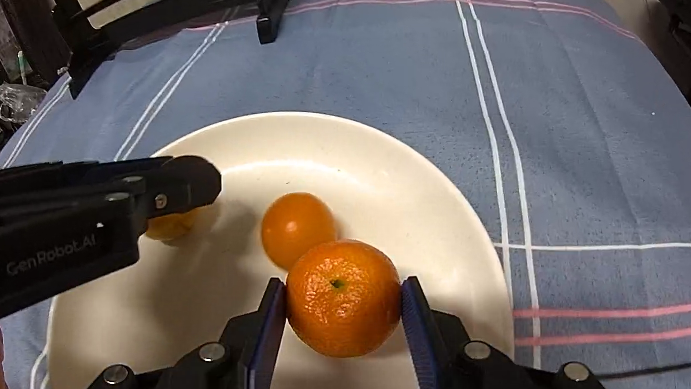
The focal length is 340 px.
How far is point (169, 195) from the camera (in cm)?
11.6
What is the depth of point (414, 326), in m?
0.096
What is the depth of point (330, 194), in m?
0.192
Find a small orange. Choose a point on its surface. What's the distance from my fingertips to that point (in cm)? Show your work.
Where the fingertips would meet: pixel (349, 295), depth ≈ 12.9 cm
Small orange: pixel (343, 287), depth ≈ 11.0 cm
Ahead = object depth − fingertip depth = 11.0 − 12.9 = -1.9 cm
Right of the fingertips ≈ -0.2 cm
Down from the fingertips ≈ -0.8 cm
Distance = √(ahead² + right² + down²) = √((-1.9)² + (-0.2)² + (-0.8)²) = 2.1 cm
